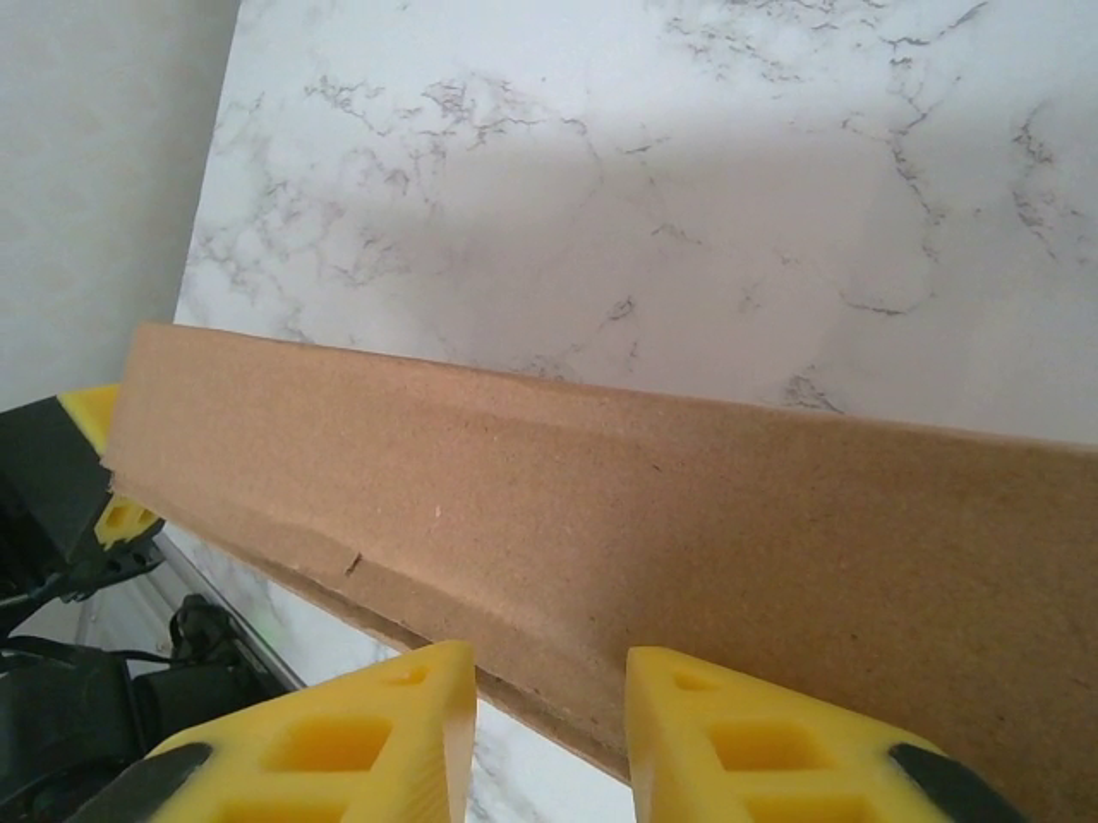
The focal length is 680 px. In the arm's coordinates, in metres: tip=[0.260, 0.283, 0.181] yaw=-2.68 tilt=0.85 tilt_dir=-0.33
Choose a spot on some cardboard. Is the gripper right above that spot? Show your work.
Cardboard: pixel (898, 573)
Spot straight below the gripper: (595, 664)
Error right in the picture ≈ 0.042 m
Error up in the picture ≈ 0.016 m
Picture right, in the arm's axes = (cos(yaw), sin(yaw)) = (cos(-2.68), sin(-2.68)) = (-0.895, -0.445)
Picture up, in the arm's axes = (-sin(yaw), cos(yaw)) = (0.445, -0.895)
Move = error right × picture right + error up × picture up = 0.042 × (-0.895, -0.445) + 0.016 × (0.445, -0.895) = (-0.030, -0.033) m
New position = tip + move = (0.260, 0.283) + (-0.030, -0.033) = (0.230, 0.250) m
Distance to move = √((-0.030)² + (-0.033)²) = 0.045 m
Lined up (within 0.02 m)? 0.045 ≥ 0.02, so no
